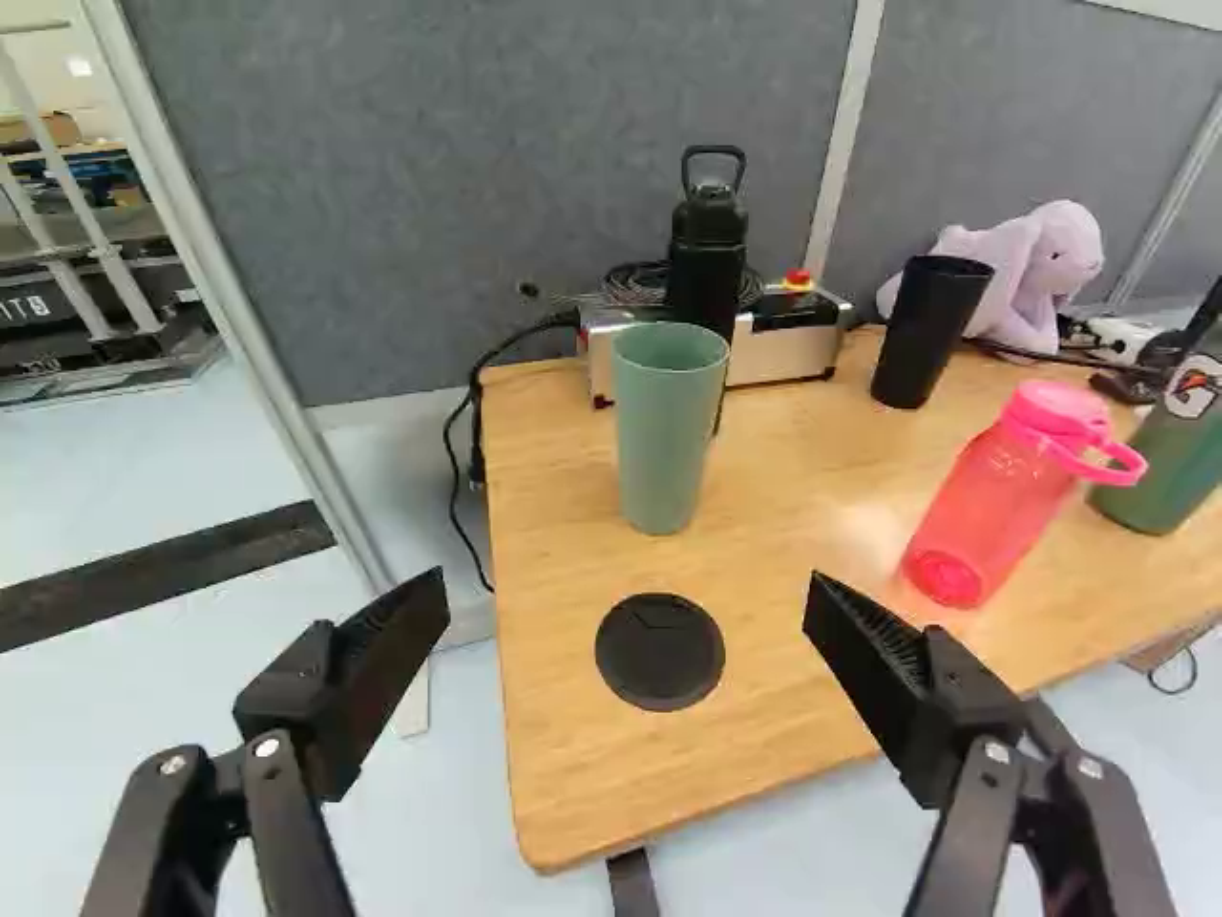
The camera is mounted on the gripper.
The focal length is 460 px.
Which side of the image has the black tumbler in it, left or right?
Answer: Right
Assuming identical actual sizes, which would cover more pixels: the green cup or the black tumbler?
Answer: The green cup
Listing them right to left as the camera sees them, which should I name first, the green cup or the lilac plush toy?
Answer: The lilac plush toy
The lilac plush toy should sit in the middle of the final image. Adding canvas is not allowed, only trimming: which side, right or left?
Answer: Left
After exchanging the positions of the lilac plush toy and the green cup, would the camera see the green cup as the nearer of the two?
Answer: No
